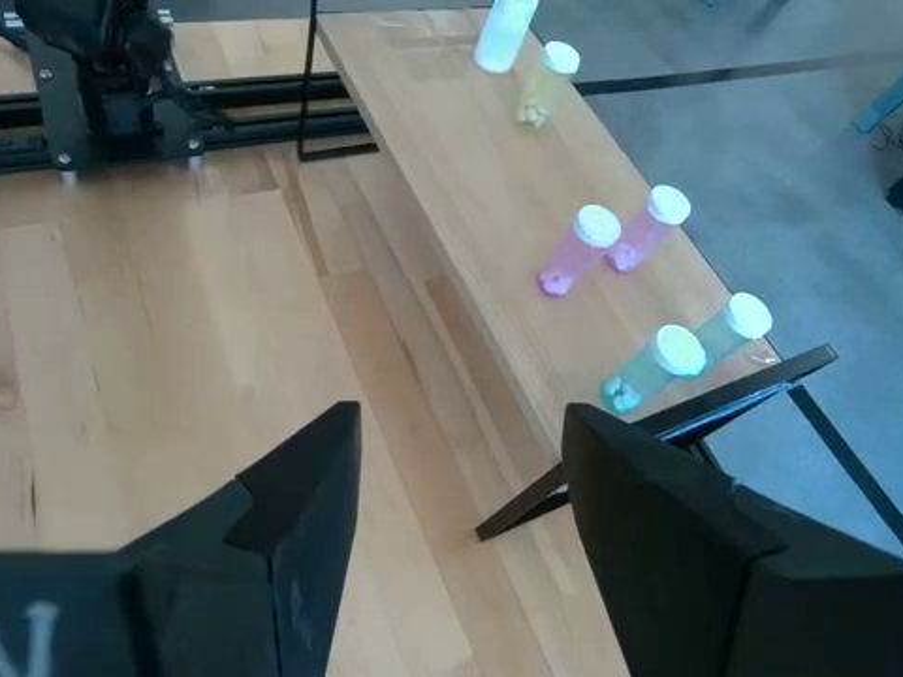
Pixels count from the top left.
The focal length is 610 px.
Sweeping right in the camera image, does the gripper travel toward or away from the pale round bottle cap located at (680, 358)? -> toward
Which side of the image centre has room free of the pink bottle located at (593, 236), right or left? -> left
Would swinging the camera right bring the pale round bottle cap located at (680, 358) closer to the middle of the image? -> yes
Judging by the camera image, is 'the gripper is not to the right of the pink bottle located at (593, 236)' true or false? -> true
